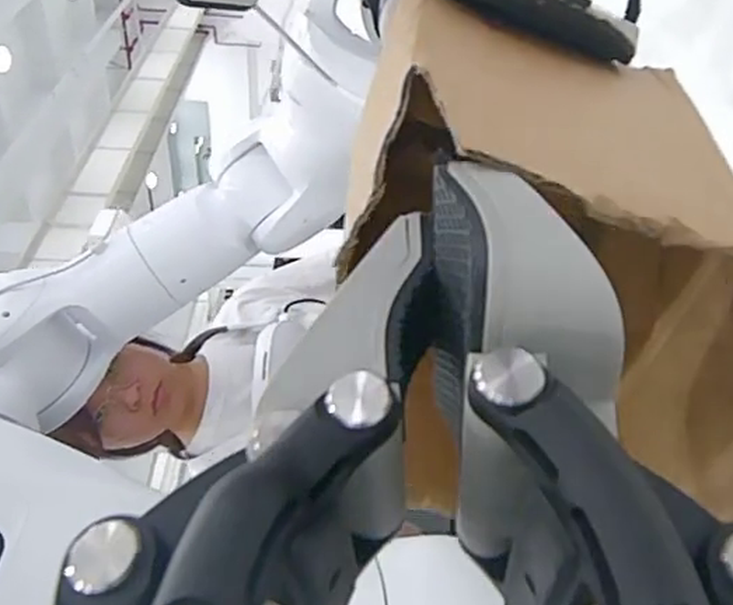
What's the depth to pixel (46, 4)?
586.2 centimetres
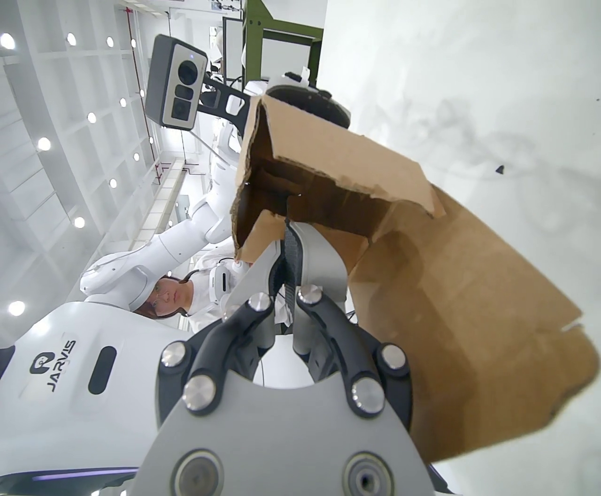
What's the depth to pixel (391, 119)?
31.9 centimetres
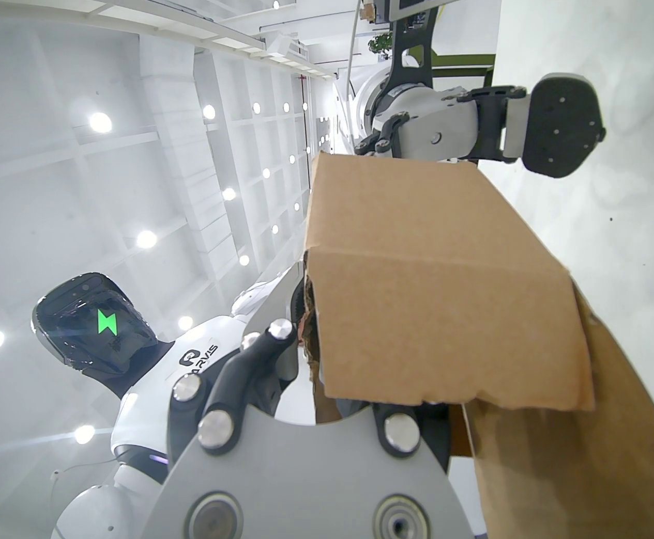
What's the depth to pixel (375, 238)?
7.0 centimetres
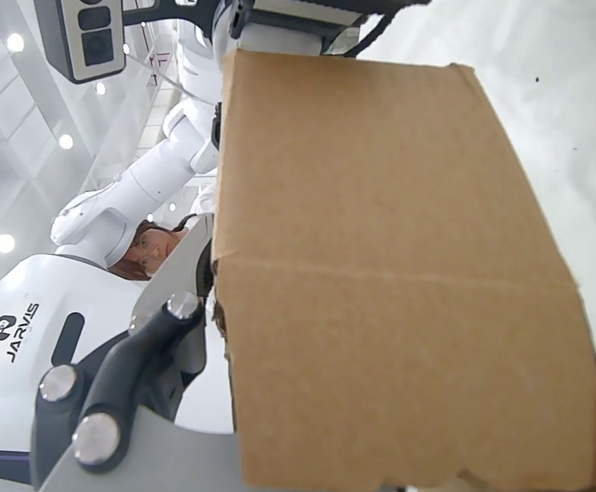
What's the depth to pixel (199, 364)?
8.6 centimetres
